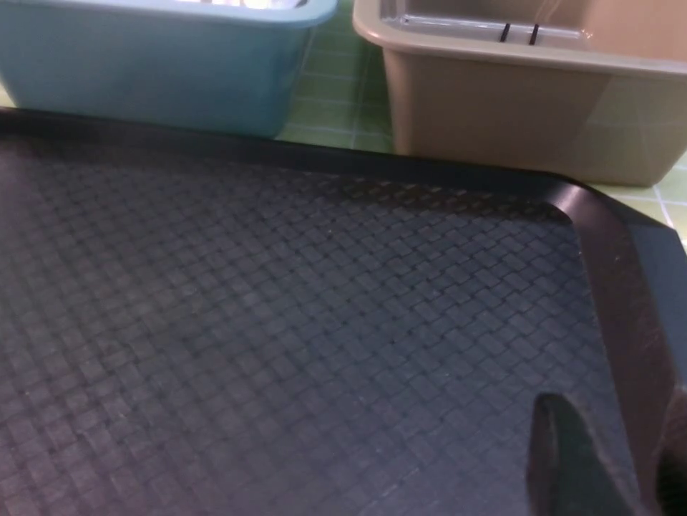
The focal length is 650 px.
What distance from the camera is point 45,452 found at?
0.247 metres

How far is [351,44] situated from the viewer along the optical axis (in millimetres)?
531

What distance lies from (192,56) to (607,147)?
0.238 metres

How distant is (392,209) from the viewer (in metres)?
0.366

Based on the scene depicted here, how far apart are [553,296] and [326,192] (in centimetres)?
14.0

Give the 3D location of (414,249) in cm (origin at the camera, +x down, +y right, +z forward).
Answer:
(-0.5, 3.8, 34.2)

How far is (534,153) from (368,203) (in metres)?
0.103

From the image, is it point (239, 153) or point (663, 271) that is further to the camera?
point (239, 153)

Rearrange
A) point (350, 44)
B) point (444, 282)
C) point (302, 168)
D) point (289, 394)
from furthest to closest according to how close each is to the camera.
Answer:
point (350, 44) → point (302, 168) → point (444, 282) → point (289, 394)

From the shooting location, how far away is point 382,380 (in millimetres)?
277

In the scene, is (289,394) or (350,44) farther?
(350,44)

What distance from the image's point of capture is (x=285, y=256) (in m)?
0.334

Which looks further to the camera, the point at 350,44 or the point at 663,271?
the point at 350,44

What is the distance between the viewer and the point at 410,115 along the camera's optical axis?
1.189 ft

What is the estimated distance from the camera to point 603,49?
21.25 inches

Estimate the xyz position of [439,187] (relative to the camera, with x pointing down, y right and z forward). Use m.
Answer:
(-0.042, 0.057, 0.384)

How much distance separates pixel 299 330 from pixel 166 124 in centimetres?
18.1

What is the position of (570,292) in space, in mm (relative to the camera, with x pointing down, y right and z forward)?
(17, 115, 323)

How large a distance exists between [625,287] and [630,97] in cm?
10.3

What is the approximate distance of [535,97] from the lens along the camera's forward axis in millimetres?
339

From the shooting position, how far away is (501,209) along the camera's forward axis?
371 mm

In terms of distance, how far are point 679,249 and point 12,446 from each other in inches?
12.37

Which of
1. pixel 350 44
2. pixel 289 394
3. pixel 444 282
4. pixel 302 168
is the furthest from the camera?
pixel 350 44
